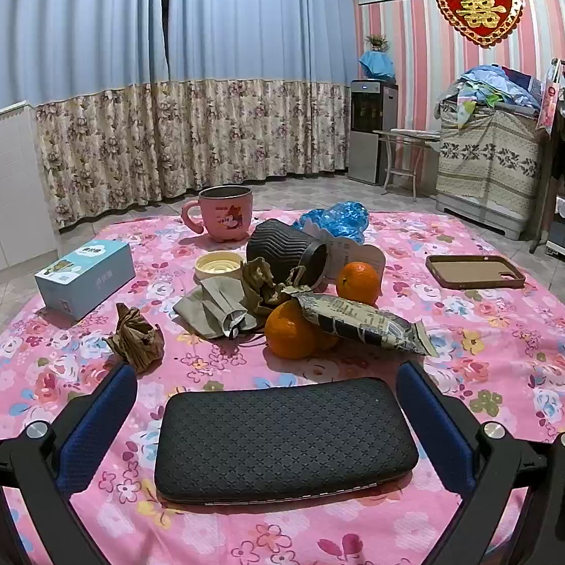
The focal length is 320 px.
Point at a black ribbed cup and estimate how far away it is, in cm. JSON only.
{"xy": [282, 245], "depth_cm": 32.1}
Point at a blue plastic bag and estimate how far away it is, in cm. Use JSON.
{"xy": [344, 220], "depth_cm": 39.0}
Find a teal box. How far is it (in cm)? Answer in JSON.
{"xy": [87, 275], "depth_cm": 29.8}
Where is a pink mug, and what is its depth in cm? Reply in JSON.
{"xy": [226, 206], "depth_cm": 42.3}
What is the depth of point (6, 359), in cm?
22.7
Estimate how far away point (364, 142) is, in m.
2.69
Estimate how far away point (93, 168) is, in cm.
191.5
